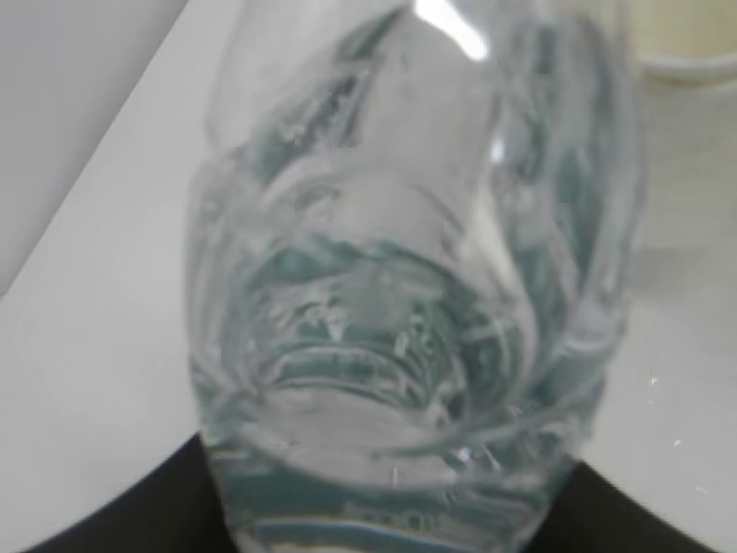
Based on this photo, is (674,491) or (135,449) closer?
(674,491)

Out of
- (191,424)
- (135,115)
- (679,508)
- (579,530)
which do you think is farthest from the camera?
(135,115)

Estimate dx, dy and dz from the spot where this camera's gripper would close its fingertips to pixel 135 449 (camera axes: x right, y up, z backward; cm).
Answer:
(-11.8, -6.0, -15.8)

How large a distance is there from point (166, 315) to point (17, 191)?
0.640ft

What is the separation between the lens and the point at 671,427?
18.7 centimetres

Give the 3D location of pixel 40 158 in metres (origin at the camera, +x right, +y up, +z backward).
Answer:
(-0.239, 0.074, -0.412)

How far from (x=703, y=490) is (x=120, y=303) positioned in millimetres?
292

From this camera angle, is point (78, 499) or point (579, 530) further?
point (78, 499)

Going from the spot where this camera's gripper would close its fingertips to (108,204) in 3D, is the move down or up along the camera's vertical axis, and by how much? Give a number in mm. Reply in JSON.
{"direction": "up", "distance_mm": 69}

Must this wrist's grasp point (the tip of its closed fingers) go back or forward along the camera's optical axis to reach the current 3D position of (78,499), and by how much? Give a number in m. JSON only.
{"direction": "forward", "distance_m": 0.161}

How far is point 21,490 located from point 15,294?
0.433ft

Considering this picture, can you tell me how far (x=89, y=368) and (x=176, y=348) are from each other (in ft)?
0.200

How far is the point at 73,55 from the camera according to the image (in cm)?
39.8

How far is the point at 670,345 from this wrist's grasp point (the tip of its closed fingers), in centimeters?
12.8

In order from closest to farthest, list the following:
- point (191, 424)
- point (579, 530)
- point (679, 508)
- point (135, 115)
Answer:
point (579, 530) < point (679, 508) < point (191, 424) < point (135, 115)

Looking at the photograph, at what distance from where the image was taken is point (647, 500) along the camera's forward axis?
0.182 meters

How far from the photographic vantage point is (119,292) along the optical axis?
1.084 feet

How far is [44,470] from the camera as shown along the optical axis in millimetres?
299

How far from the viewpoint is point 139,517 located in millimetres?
71

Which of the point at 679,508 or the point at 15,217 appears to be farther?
the point at 15,217

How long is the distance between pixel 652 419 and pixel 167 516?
17.0 cm

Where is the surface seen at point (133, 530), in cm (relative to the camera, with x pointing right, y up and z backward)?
(-2.8, -3.2, -6.8)

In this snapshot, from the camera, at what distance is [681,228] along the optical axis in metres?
0.212

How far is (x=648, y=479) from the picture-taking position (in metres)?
0.184

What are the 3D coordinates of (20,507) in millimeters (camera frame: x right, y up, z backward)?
(-183, -128, -296)

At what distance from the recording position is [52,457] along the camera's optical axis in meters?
0.300

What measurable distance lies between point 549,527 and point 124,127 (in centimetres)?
39.6
